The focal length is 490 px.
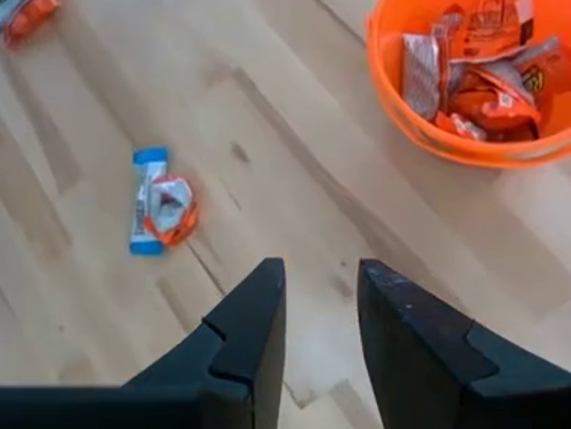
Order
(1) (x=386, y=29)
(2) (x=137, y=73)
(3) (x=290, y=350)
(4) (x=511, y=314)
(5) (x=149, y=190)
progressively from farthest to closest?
1. (2) (x=137, y=73)
2. (5) (x=149, y=190)
3. (3) (x=290, y=350)
4. (4) (x=511, y=314)
5. (1) (x=386, y=29)

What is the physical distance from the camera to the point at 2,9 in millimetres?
501

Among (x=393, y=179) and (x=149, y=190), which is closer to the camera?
(x=393, y=179)

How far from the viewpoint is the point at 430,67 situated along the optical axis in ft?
1.114

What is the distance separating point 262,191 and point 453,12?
0.652 ft

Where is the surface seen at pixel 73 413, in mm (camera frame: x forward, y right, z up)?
(35, -15, -14)

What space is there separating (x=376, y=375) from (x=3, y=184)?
49.5cm

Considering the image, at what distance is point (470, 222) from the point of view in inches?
14.63

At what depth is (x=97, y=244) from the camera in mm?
446

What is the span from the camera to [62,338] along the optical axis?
43.9 cm

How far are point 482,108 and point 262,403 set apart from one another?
277 mm

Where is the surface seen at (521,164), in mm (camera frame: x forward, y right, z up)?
(283, 137, 29)

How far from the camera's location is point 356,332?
1.243ft

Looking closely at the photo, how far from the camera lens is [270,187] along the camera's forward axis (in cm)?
41.5

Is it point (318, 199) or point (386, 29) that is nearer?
point (386, 29)

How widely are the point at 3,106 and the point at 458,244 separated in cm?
45.8

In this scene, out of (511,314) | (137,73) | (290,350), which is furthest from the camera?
(137,73)

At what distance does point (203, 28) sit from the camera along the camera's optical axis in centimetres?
45.6

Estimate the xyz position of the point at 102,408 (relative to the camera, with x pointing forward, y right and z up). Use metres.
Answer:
(0.035, -0.013, -0.014)

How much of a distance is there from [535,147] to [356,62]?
193 mm

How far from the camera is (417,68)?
1.125ft

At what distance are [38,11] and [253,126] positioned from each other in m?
0.263

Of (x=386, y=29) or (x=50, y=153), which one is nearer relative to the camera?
(x=386, y=29)
